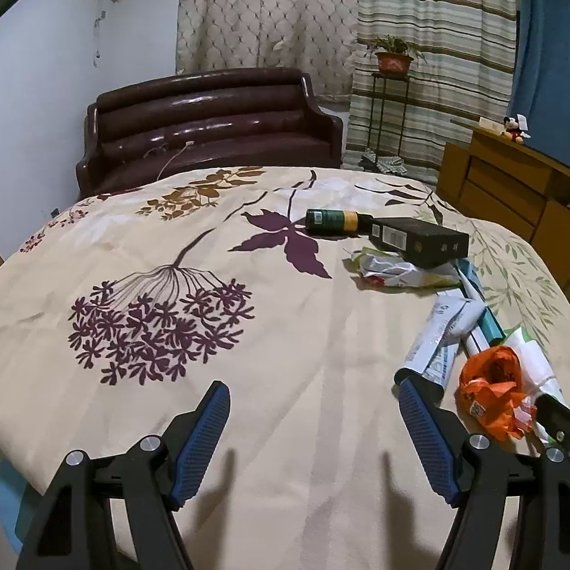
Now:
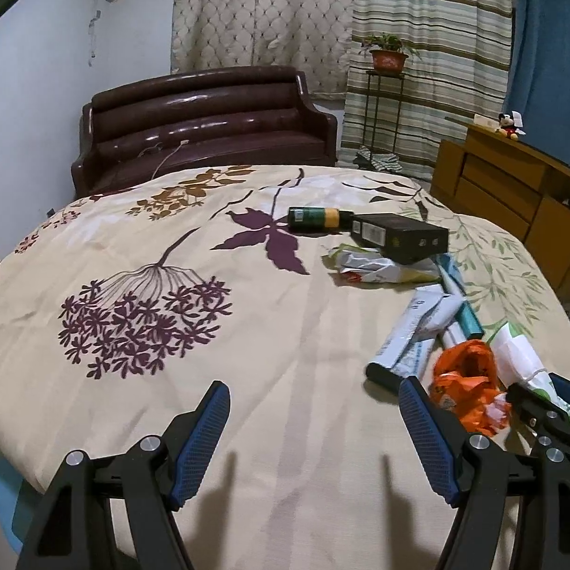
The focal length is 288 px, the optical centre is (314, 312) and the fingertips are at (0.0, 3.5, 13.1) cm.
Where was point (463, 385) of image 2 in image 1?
[493, 391]
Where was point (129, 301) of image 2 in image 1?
[145, 304]
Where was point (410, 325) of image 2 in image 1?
[438, 331]
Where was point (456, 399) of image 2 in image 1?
[486, 405]
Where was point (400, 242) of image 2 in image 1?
[422, 247]
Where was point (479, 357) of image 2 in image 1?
[505, 362]
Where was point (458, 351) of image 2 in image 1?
[485, 357]
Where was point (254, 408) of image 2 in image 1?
[284, 415]
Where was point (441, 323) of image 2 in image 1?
[465, 329]
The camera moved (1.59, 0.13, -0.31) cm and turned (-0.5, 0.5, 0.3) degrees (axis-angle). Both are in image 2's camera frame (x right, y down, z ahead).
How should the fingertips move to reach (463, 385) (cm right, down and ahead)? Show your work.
In image 1: (493, 391)
Lens distortion: too large to triangulate
Depth by eye ≈ 13.4 cm
Right of the camera ≈ 7.9 cm
Down from the camera ≈ 3.9 cm
From the fingertips = (right, down, depth) - fingertips = (7.9, 3.9, 13.4) - (0.0, 3.5, 13.1) = (7.9, 0.4, 0.3) cm
Between the fingers? no
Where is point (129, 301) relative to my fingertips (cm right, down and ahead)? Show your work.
In image 1: (145, 304)
Lens distortion: too large to triangulate
Depth by eye ≈ 20.1 cm
Right of the camera ≈ -15.1 cm
Down from the camera ≈ -0.8 cm
From the fingertips = (right, down, depth) - fingertips = (-15.1, -0.8, 20.1) - (0.0, 3.5, 13.1) = (-15.1, -4.3, 7.0) cm
Between the fingers? no
